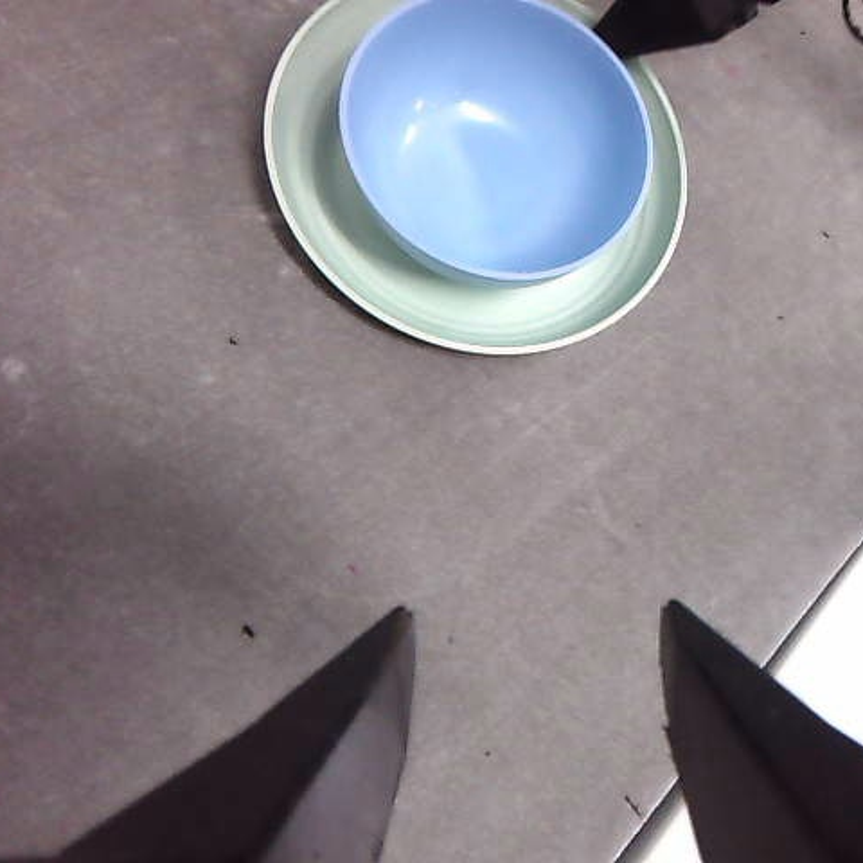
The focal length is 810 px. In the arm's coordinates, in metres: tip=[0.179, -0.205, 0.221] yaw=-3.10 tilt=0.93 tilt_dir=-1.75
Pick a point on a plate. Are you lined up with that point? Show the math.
Plate: pixel (493, 311)
Where the gripper would land if lowered straight down: (392, 800)
Gap right in the picture ≈ 0.028 m
Gap up in the picture ≈ 0.211 m
Picture right, in the arm's axes = (cos(yaw), sin(yaw)) = (cos(-3.10), sin(-3.10)) = (-0.999, -0.042)
Picture up, in the arm's axes = (-sin(yaw), cos(yaw)) = (0.042, -0.999)
Move = gap right × picture right + gap up × picture up = 0.028 × (-0.999, -0.042) + 0.211 × (0.042, -0.999) = (-0.019, -0.212) m
Target = tip + move = (0.179, -0.205) + (-0.019, -0.212) = (0.160, -0.417) m
Distance to move = √((-0.019)² + (-0.212)²) = 0.213 m
Lined up (within 0.02 m)? 0.213 ≥ 0.02, so no
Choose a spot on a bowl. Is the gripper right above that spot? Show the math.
Bowl: pixel (495, 135)
Where the gripper would land if lowered straight down: (392, 800)
Gap right in the picture ≈ 0.023 m
Gap up in the picture ≈ 0.318 m
Picture right, in the arm's axes = (cos(yaw), sin(yaw)) = (cos(-3.10), sin(-3.10)) = (-0.999, -0.042)
Picture up, in the arm's axes = (-sin(yaw), cos(yaw)) = (0.042, -0.999)
Move = gap right × picture right + gap up × picture up = 0.023 × (-0.999, -0.042) + 0.318 × (0.042, -0.999) = (-0.010, -0.319) m
Target = tip + move = (0.179, -0.205) + (-0.010, -0.319) = (0.169, -0.524) m
Distance to move = √((-0.010)² + (-0.319)²) = 0.319 m
Lined up (within 0.02 m)? 0.319 ≥ 0.02, so no
